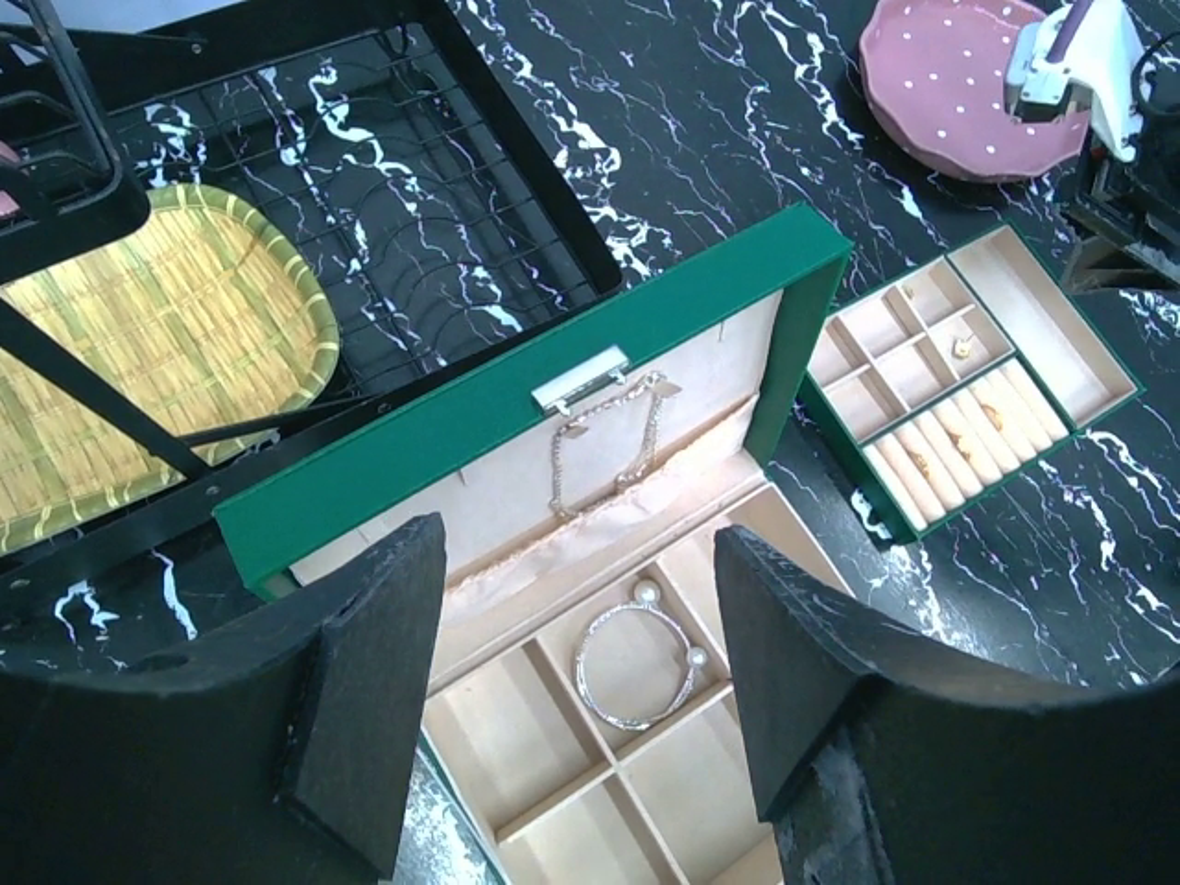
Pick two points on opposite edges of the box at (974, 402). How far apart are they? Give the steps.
True size ≈ 15.7 cm
Edges: (894, 282), (1020, 470)
Size in the image = sqrt((1020 - 894)^2 + (470 - 282)^2) = 226 px
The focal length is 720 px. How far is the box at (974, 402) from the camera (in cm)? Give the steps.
Distance = focal length * true size / size in the image = 720 * 15.7 / 226 = 50.0 cm
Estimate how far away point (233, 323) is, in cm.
42.0
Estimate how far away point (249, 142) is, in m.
0.495
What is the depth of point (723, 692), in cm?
38.7
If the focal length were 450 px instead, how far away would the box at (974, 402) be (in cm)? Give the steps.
Distance = focal length * true size / size in the image = 450 * 15.7 / 226 = 31.3 cm
